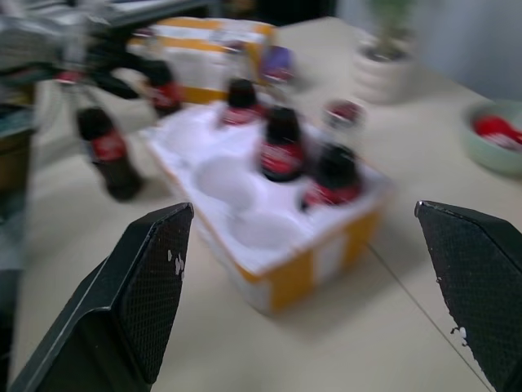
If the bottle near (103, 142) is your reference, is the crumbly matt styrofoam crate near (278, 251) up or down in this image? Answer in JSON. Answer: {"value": "down"}
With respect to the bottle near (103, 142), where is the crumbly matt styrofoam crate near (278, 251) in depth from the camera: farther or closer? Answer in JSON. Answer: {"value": "closer"}
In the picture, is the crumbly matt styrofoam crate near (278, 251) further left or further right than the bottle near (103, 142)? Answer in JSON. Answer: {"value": "right"}
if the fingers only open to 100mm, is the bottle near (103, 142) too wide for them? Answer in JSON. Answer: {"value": false}
